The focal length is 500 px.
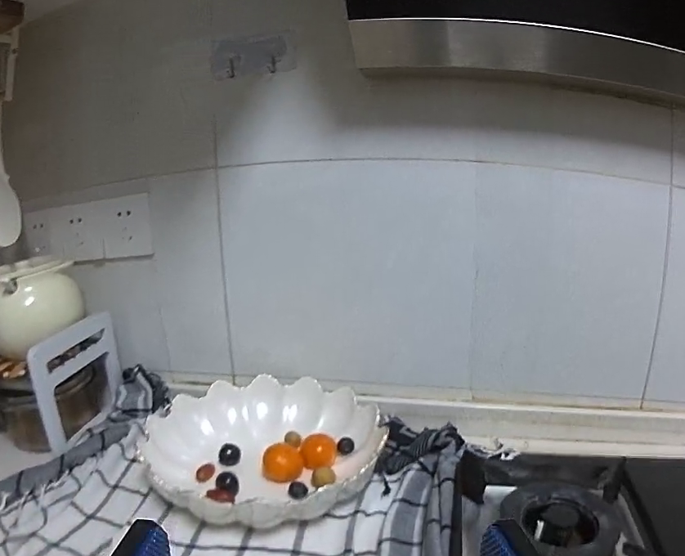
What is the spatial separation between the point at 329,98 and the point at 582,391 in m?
0.509

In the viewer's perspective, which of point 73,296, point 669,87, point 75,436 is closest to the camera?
point 669,87

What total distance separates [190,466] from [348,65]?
1.736 feet

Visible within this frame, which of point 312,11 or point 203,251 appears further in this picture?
point 203,251

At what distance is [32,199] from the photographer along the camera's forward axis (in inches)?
28.19

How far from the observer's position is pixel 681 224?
55.6 cm

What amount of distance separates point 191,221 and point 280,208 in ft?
0.427

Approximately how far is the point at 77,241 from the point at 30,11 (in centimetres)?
39.5

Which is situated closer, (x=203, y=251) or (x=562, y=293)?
(x=562, y=293)

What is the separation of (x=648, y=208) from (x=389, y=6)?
39.6cm

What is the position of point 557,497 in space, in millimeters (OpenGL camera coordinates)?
(217, -207, -431)

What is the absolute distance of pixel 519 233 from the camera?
0.604 metres

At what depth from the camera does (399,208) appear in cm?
62.5

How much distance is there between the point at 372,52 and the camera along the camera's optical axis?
50.0 centimetres

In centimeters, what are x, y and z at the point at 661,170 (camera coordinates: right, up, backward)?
(40.5, 16.0, -54.8)

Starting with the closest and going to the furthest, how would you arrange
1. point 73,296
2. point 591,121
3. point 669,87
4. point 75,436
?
1. point 669,87
2. point 591,121
3. point 75,436
4. point 73,296

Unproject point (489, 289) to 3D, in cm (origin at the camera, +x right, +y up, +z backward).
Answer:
(18.6, -1.1, -62.6)

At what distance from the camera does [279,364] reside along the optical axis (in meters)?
0.701

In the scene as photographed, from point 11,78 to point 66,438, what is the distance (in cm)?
53.6

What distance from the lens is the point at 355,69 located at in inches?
23.51

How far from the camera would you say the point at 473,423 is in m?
0.649

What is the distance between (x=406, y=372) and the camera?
0.669 m

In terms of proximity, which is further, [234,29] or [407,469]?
[234,29]
